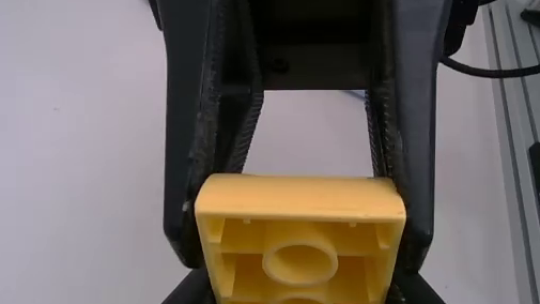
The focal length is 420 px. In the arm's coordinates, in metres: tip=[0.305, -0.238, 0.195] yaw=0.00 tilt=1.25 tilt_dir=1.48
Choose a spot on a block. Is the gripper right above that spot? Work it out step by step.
Block: pixel (301, 269)
Where the gripper would land: (301, 270)
Error right in the picture ≈ -0.005 m
Error up in the picture ≈ -0.009 m
Picture right, in the arm's axes = (cos(yaw), sin(yaw)) = (cos(0.00), sin(0.00)) = (1.000, 0.000)
Picture up, in the arm's axes = (-sin(yaw), cos(yaw)) = (0.000, 1.000)
Move = error right × picture right + error up × picture up = -0.005 × (1.000, 0.000) + (-0.009) × (0.000, 1.000) = (-0.005, -0.009) m
Target = tip + move = (0.305, -0.238) + (-0.005, -0.009) = (0.300, -0.247) m
Distance to move = √((-0.005)² + (-0.009)²) = 0.010 m
Lined up (within 0.02 m)? 0.010 < 0.02, so yes
